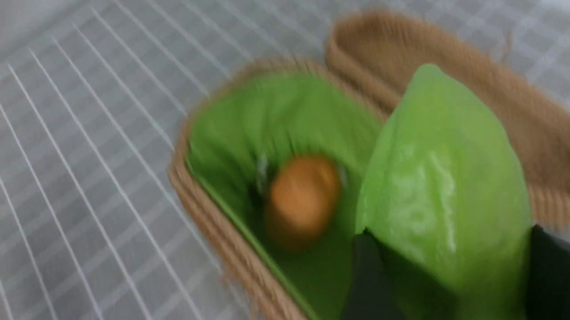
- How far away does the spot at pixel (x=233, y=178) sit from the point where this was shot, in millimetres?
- 390 mm
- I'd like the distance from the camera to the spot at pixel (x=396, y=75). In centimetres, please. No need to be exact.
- 46 cm
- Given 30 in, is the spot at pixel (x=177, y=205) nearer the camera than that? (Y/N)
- Y
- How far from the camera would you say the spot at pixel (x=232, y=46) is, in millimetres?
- 563 mm
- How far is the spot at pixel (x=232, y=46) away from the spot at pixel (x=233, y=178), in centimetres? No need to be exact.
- 25 cm
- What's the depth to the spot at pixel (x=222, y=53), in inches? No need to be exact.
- 22 in
